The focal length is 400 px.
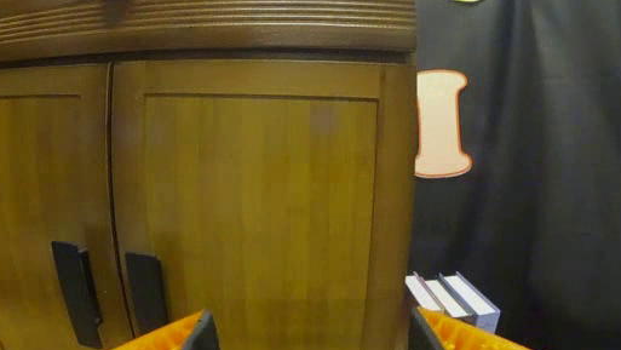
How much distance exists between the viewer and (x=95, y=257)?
348 millimetres

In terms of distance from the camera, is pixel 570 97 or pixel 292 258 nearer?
pixel 292 258

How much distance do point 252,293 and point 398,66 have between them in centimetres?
27.4

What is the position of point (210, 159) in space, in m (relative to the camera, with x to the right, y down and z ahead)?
(-0.088, -0.015, 0.330)

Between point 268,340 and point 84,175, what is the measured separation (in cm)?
26.4

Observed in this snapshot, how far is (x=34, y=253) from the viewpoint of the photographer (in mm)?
353

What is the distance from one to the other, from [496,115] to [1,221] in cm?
104.8

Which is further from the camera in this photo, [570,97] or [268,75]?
[570,97]

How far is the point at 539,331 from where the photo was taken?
0.831 m

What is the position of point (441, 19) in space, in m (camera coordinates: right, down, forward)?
(0.339, -0.446, 0.882)

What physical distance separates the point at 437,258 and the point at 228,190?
0.813 metres

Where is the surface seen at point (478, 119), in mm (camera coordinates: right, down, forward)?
(433, -156, 918)

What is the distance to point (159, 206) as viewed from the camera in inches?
13.31

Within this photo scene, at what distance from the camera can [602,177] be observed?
69.4cm

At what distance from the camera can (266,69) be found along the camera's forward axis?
1.031ft

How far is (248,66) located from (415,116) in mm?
152

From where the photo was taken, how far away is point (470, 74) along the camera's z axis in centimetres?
90.0

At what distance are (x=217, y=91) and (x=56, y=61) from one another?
0.185m

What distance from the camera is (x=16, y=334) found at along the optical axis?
1.254ft

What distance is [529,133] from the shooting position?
0.892m
